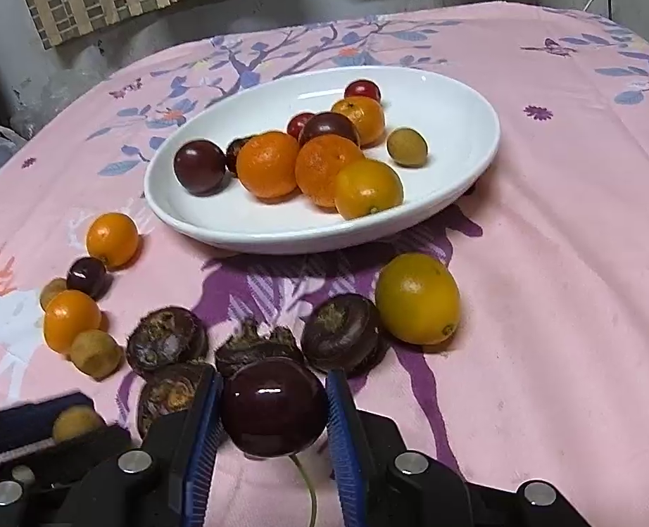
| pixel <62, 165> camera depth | 43.6 cm |
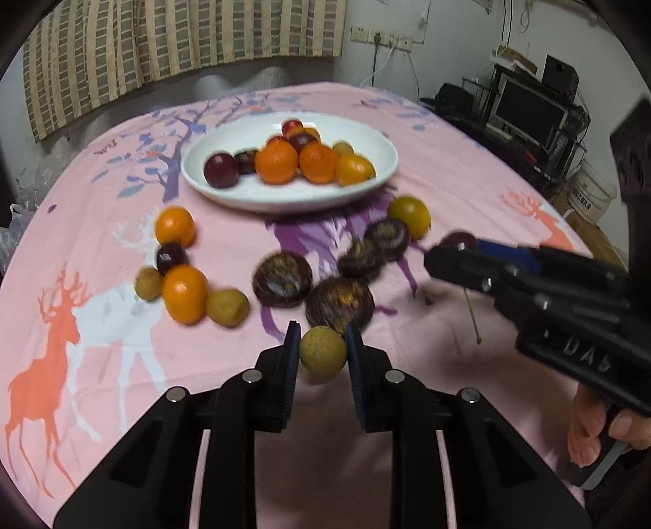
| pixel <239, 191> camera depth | 24.3 cm |
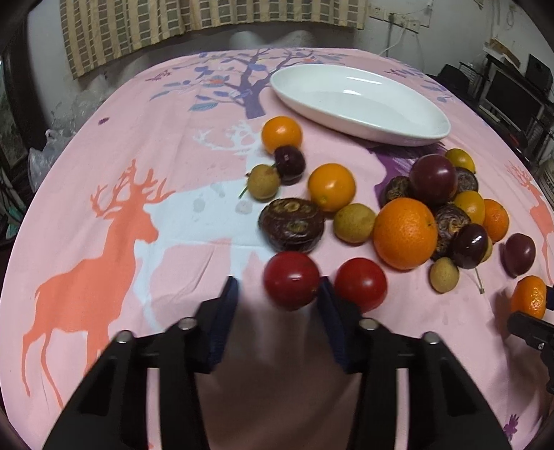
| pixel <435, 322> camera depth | 10.4 cm |
